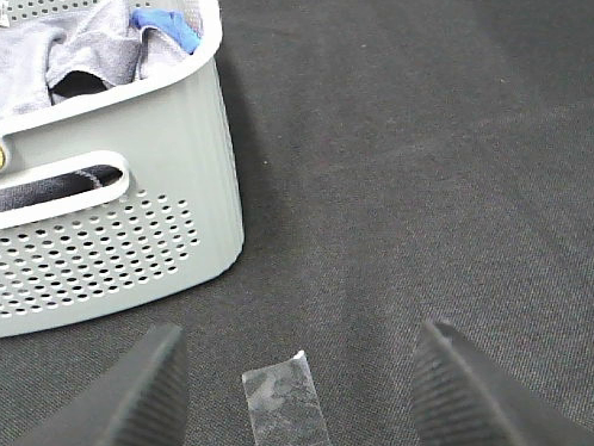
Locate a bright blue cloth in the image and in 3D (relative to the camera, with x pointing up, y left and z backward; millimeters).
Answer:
(172,31), at (170, 111, -521)

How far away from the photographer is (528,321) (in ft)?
1.338

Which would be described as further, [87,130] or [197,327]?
[197,327]

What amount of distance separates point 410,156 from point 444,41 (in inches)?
7.16

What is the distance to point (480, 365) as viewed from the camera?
0.098 meters

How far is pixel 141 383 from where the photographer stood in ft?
0.312

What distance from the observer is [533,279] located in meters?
0.429

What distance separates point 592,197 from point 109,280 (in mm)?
376

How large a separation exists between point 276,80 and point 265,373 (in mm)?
322

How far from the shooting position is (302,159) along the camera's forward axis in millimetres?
526

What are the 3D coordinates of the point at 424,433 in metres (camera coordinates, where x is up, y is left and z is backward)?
(-0.043, -0.026, -0.122)

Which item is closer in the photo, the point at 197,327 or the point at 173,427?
the point at 173,427

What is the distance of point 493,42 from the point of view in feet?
2.032

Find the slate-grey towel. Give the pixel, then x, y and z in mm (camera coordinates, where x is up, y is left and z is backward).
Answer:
(50, 59), at (137, 205, -492)

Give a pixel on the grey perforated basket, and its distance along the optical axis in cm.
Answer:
[110, 239], 36.6 cm

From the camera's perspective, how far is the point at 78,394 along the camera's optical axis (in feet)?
1.299

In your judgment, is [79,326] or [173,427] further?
[79,326]

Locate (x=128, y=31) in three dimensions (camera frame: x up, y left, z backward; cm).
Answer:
(16.3, 14.4, -50.1)

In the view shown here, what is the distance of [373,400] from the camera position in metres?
0.380

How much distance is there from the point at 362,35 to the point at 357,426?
43.4cm
